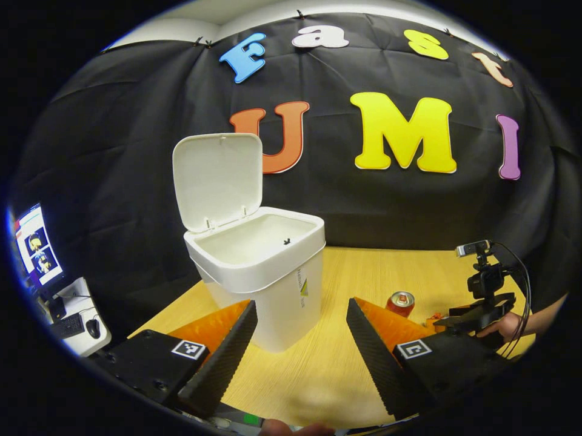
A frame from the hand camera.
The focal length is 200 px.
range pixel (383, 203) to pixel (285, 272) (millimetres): 470
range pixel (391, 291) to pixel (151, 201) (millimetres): 946
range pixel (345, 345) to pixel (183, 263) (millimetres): 798
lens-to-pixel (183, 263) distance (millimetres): 802
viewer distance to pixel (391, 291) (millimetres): 453
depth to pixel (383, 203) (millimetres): 571
